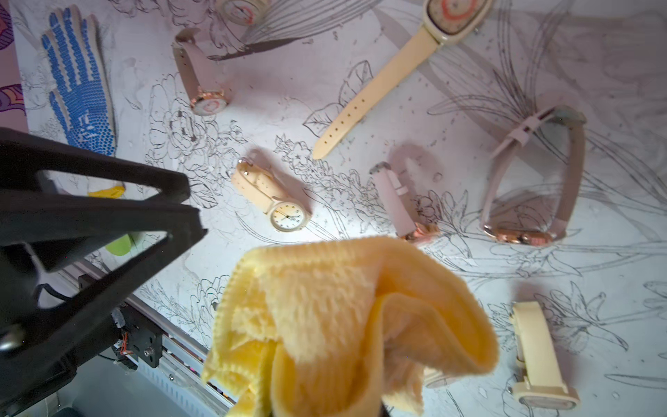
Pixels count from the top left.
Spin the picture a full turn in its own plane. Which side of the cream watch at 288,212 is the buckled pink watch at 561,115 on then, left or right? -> Right
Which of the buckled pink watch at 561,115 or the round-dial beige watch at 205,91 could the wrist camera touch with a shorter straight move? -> The buckled pink watch
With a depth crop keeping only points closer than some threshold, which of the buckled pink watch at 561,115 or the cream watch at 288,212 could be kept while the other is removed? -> The buckled pink watch
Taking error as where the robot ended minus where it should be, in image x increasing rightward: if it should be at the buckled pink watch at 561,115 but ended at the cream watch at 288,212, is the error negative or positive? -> Negative
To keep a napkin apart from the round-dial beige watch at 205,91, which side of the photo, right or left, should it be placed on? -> Right
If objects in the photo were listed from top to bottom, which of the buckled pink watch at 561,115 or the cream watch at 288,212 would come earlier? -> The buckled pink watch
